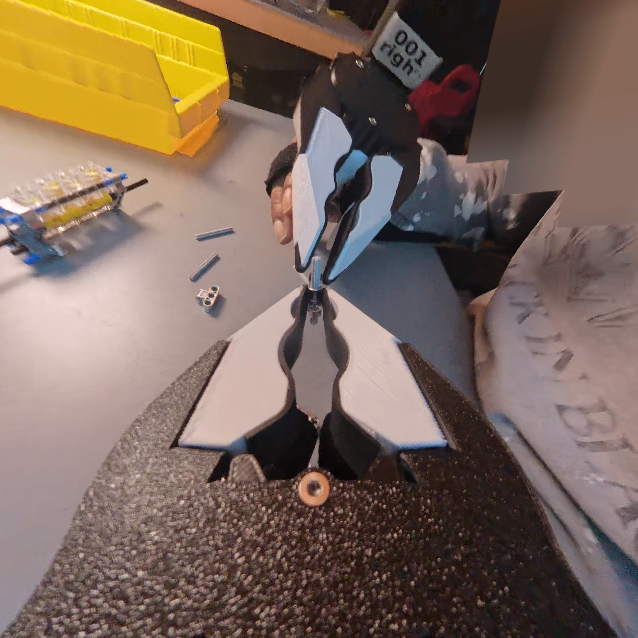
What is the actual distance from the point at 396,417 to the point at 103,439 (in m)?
0.163

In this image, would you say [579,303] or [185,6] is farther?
[185,6]

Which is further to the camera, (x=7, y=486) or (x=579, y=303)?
(x=579, y=303)

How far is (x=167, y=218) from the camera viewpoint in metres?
0.271

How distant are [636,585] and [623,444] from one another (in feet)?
0.254

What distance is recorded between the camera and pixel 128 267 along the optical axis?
22.1cm

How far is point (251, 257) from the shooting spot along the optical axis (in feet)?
0.880

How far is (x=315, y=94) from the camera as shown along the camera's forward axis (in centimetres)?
16.3

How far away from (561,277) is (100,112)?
0.504 metres

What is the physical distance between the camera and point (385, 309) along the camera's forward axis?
273 mm

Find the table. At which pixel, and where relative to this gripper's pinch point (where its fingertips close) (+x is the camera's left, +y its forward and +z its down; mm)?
[103,345], offset (143, 25, 32)

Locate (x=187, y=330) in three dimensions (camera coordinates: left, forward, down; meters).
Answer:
(0.099, 0.200, 0.009)

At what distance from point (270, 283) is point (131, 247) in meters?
0.124

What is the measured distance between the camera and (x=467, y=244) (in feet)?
1.258

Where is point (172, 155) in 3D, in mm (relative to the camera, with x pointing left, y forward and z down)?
(188, 344, -211)

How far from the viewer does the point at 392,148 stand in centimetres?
18.4

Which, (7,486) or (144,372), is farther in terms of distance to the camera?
(144,372)

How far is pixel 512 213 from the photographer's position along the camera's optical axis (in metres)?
0.322
